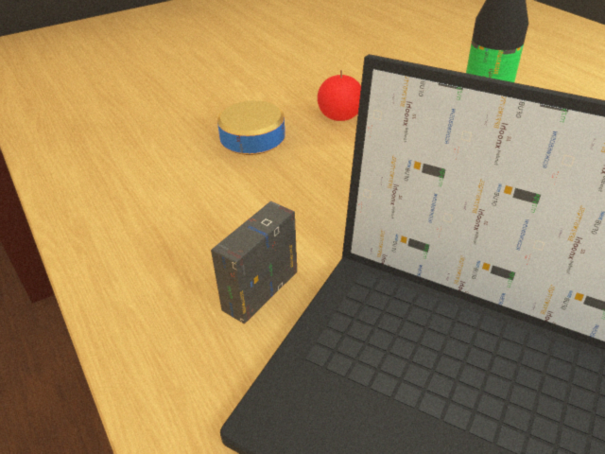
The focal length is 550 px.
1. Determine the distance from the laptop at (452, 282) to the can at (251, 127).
Around 32.2 cm.
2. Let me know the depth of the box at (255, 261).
Around 46.2 cm.
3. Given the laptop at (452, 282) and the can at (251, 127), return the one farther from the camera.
The can.
